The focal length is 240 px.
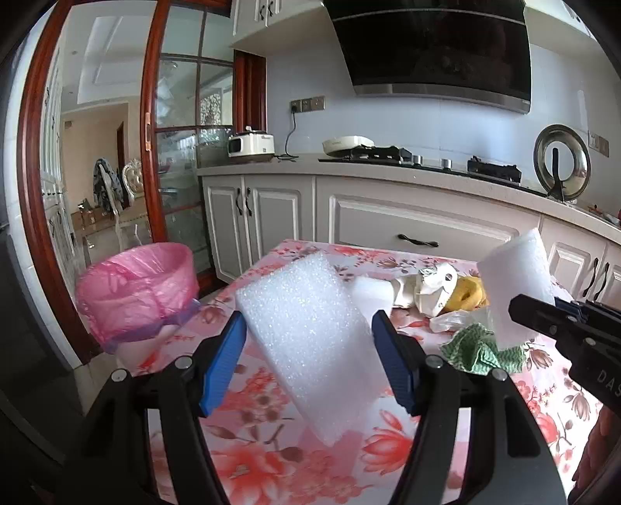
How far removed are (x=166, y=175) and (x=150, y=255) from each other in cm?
99.1

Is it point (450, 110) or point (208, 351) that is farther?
point (450, 110)

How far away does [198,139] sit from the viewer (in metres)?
1.27

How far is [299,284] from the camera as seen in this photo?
0.375 ft

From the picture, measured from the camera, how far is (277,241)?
100.7cm

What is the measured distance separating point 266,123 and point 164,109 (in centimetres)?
73.3

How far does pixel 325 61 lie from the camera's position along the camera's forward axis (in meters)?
1.09

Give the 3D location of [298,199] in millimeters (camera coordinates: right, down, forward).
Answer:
(-43, -207, 867)

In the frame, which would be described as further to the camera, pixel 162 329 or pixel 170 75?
pixel 170 75

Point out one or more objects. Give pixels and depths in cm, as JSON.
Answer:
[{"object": "wide white foam block", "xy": [310, 342], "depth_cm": 10.4}, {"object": "counter", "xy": [294, 458], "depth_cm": 15.6}]

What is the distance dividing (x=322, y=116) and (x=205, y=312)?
131.1 cm

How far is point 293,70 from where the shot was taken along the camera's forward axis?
122.5 centimetres

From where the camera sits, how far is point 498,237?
506 millimetres

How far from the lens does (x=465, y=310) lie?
0.979ft

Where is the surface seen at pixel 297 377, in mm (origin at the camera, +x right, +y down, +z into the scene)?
(-6, 54, 97)

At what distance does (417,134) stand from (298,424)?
1246mm

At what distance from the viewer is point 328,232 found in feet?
2.76

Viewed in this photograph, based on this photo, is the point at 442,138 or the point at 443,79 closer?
the point at 443,79
